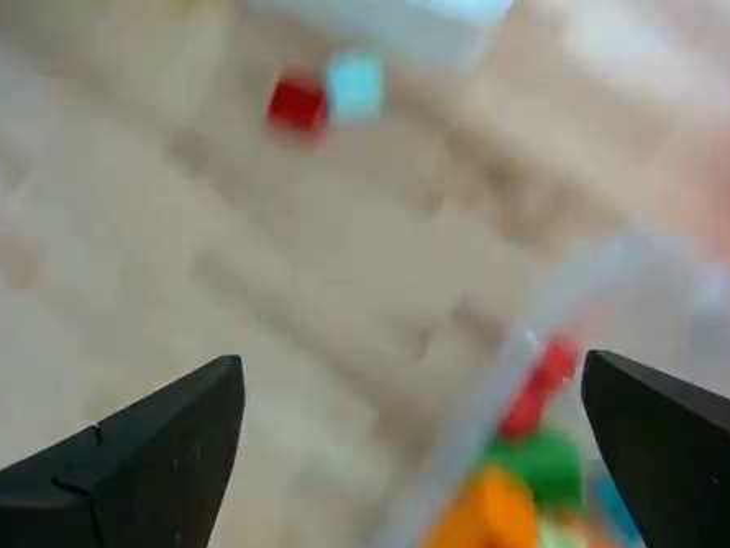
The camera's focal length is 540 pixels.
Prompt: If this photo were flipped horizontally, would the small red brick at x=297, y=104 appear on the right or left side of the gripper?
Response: right

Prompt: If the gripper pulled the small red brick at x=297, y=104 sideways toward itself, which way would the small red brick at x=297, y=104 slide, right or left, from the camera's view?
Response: right

